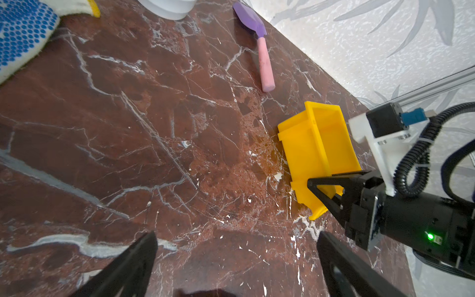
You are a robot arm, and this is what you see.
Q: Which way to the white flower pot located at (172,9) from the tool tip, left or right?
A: Left
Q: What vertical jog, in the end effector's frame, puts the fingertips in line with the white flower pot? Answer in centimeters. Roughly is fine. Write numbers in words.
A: Fifteen centimetres up
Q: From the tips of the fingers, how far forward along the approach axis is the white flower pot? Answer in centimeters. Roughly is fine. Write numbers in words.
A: Twenty-four centimetres
